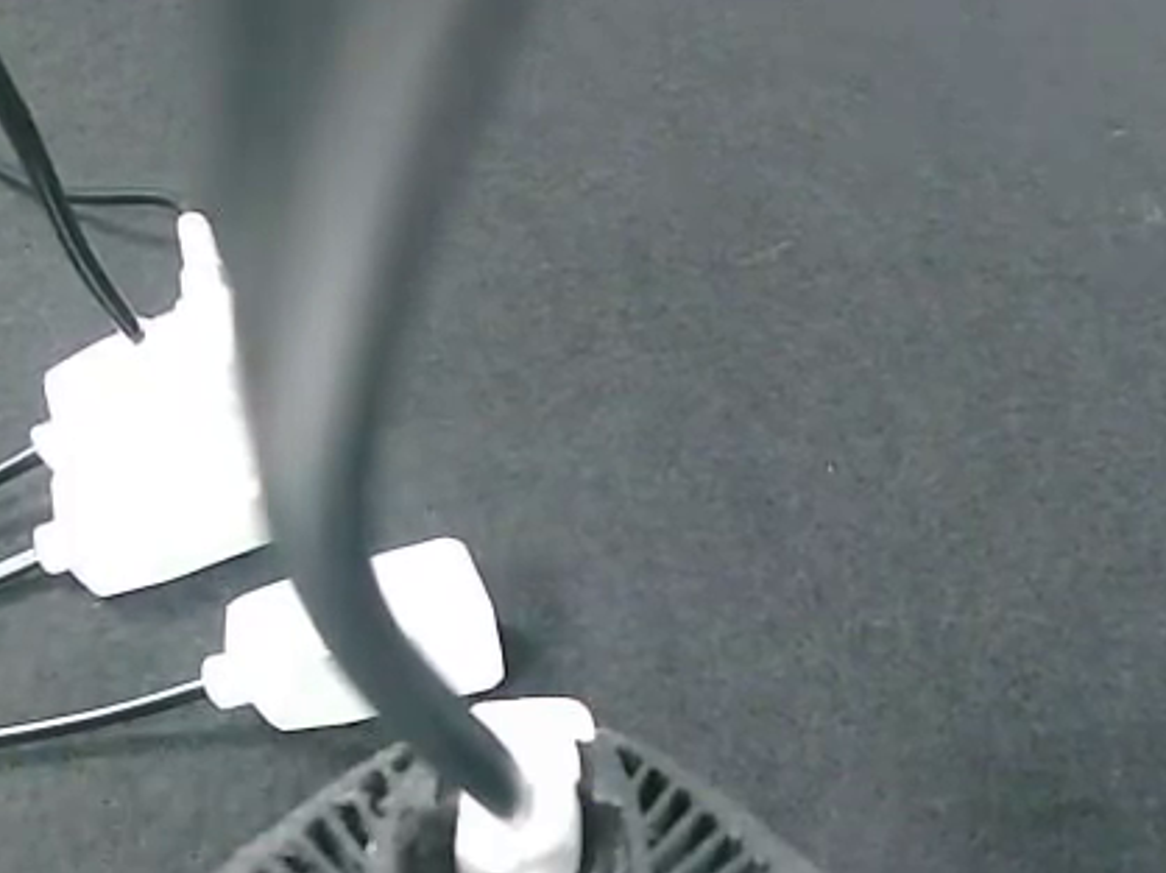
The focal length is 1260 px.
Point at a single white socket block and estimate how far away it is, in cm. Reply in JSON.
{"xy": [442, 609], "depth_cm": 23.8}
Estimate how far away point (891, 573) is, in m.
0.245
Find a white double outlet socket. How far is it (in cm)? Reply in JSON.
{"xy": [143, 447], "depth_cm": 27.0}
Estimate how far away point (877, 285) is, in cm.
27.6
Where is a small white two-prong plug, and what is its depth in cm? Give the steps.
Pixel: (517, 857)
Endpoints: (457, 821), (582, 826)
Apparent size = sqrt((582 - 457)**2 + (826 - 821)**2) = 125 px
Physical size ~ 1.2 cm
Depth = focal length * physical size / apparent size = 1260 * 1.2 / 125 = 12.1 cm
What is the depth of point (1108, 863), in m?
0.215
